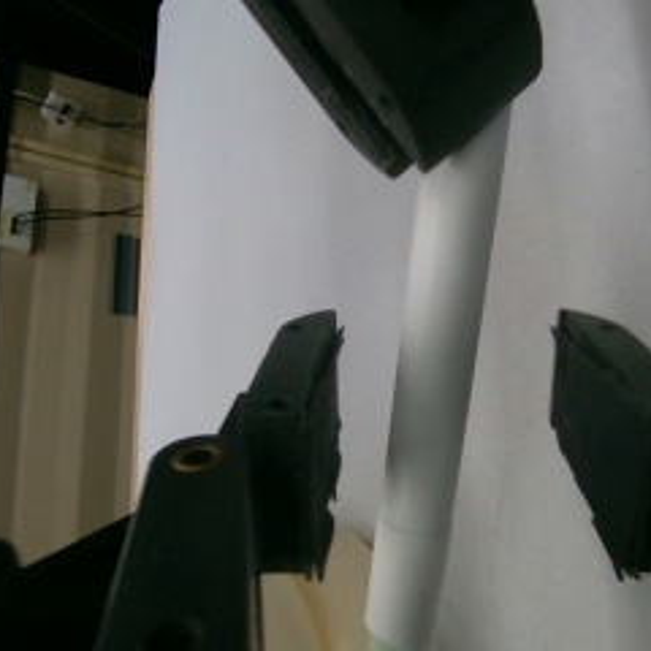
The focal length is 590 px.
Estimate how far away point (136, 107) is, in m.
1.573
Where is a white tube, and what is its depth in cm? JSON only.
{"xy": [459, 196], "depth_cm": 8.7}
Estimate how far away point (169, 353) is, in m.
0.396
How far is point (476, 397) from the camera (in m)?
0.172
